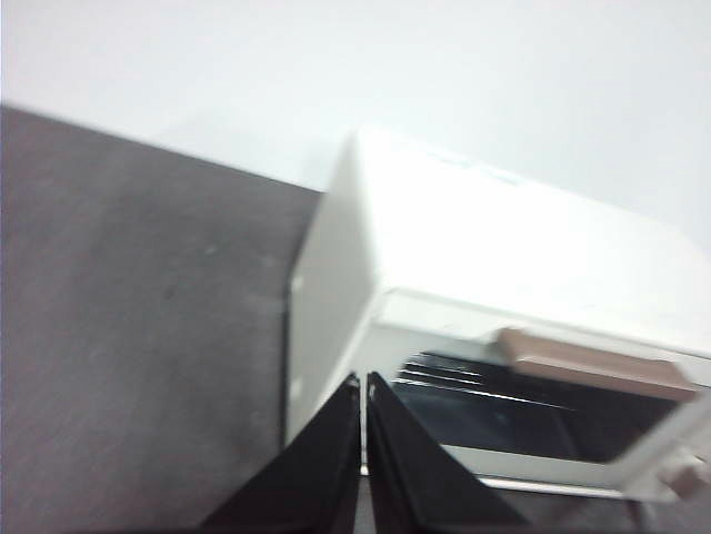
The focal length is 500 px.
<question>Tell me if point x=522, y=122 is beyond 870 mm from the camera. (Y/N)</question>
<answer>N</answer>
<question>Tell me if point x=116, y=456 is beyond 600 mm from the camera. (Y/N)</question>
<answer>N</answer>
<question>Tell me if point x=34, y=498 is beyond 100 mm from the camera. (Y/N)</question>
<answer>Y</answer>
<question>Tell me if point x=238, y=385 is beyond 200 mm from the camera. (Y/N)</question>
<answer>Y</answer>
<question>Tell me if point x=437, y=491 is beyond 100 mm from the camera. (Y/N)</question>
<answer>N</answer>
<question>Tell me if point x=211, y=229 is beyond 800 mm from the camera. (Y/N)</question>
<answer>N</answer>
